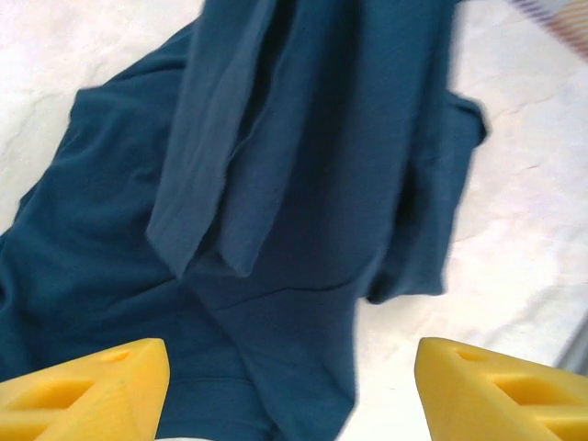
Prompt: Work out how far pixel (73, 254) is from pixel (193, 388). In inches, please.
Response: approx 4.5 inches

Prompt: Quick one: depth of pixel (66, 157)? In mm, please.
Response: Close to 254 millimeters.

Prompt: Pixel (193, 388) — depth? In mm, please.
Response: The camera is 223 millimeters from pixel (193, 388).

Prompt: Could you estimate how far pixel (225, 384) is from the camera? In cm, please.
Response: Depth: 22.7 centimeters.

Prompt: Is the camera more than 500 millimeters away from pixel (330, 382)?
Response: nope

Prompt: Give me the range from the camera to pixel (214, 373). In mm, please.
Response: Close to 230 millimeters.

